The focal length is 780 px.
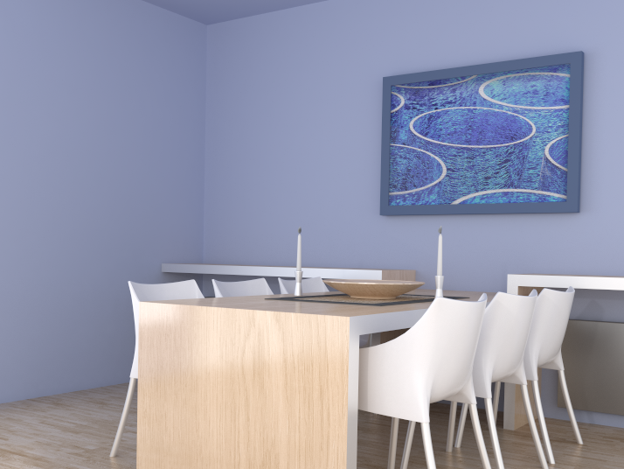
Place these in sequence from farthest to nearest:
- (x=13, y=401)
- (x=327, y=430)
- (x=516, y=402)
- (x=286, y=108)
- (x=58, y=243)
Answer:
(x=286, y=108)
(x=58, y=243)
(x=13, y=401)
(x=516, y=402)
(x=327, y=430)

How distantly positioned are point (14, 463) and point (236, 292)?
1414 mm

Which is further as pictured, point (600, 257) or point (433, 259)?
point (433, 259)

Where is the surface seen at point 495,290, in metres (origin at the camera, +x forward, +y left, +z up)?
(4.75, -1.12, -0.34)

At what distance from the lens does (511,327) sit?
3175mm

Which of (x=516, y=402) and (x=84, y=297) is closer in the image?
(x=516, y=402)

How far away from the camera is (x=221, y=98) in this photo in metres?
6.00

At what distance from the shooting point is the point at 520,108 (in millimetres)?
4646

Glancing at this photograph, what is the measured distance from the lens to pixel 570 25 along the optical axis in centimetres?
458

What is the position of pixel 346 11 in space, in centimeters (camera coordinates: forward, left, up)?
(540, -23, 152)

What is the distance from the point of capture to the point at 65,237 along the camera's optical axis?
4930mm

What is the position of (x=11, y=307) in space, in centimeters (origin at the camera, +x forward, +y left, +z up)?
(459, 181, -44)

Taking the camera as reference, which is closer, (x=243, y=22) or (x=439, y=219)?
(x=439, y=219)

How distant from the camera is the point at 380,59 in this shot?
524cm

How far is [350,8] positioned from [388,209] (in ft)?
4.69

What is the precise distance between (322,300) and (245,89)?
2.82 m

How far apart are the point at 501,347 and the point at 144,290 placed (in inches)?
63.2

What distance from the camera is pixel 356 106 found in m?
5.34

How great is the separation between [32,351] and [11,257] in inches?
23.6

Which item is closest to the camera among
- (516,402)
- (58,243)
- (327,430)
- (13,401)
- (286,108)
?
(327,430)

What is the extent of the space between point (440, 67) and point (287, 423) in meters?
3.00

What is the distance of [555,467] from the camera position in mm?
3451

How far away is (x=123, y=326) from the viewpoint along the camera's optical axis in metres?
5.35
